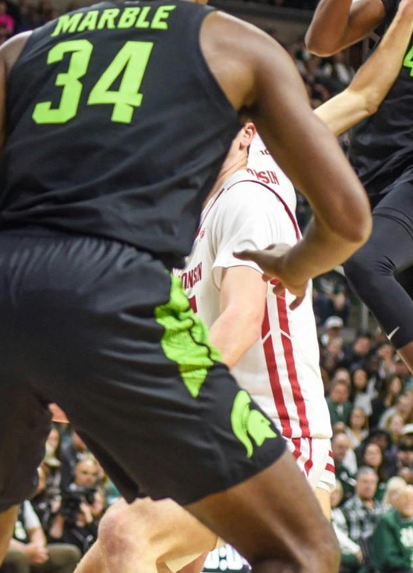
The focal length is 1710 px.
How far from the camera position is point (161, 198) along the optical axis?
3359 millimetres

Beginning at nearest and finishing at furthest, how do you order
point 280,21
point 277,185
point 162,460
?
1. point 162,460
2. point 277,185
3. point 280,21

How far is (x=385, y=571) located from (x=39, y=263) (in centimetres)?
1152

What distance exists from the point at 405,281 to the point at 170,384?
11.0ft

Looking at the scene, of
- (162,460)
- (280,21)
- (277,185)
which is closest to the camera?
(162,460)

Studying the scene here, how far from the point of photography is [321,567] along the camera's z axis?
3.33 m

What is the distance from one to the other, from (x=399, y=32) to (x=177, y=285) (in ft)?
7.68

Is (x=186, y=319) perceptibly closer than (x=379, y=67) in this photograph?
Yes

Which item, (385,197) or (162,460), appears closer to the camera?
(162,460)

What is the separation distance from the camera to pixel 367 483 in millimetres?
14333

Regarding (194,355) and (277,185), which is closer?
(194,355)

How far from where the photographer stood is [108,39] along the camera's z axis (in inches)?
136

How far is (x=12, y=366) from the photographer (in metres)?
3.28

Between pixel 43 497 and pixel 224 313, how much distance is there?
8.80m

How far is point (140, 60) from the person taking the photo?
11.1ft

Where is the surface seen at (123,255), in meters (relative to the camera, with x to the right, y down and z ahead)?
(-0.16, -0.06, 3.28)

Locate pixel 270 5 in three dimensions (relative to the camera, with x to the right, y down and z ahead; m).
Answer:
(1.02, -4.46, 26.98)

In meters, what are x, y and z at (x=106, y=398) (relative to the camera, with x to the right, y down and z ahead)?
(-0.19, 0.21, 3.22)

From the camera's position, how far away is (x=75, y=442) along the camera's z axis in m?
14.2

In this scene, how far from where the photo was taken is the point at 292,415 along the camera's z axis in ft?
17.6

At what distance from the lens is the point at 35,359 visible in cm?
324

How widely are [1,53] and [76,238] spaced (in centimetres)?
48

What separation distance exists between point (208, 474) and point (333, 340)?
1417cm
